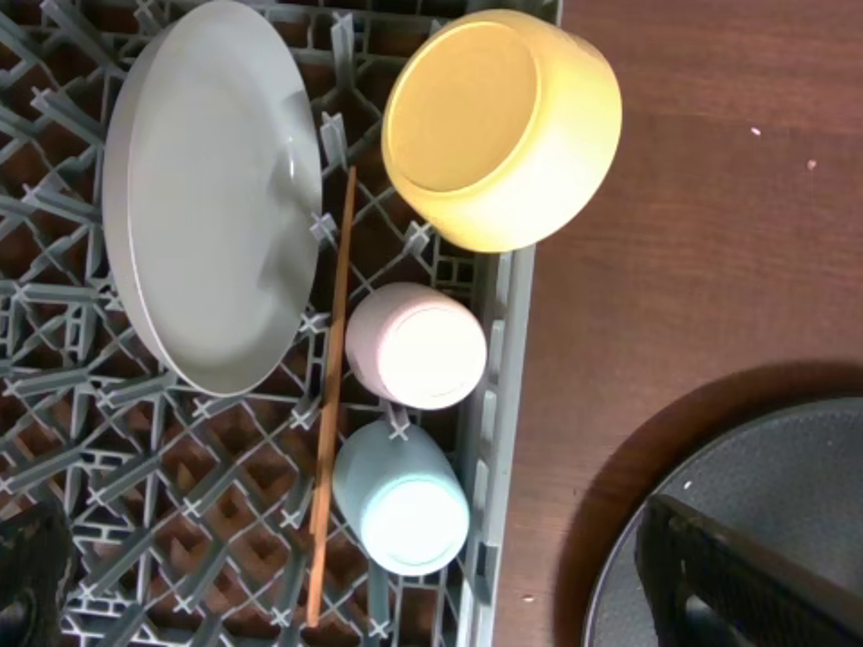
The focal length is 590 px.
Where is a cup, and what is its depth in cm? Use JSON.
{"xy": [400, 495], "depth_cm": 29.5}
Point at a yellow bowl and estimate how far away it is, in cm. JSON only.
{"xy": [504, 108], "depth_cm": 25.6}
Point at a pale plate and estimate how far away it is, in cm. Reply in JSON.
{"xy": [211, 169], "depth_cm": 29.2}
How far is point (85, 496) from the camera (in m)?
0.40
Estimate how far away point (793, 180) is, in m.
0.39
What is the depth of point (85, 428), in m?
0.40
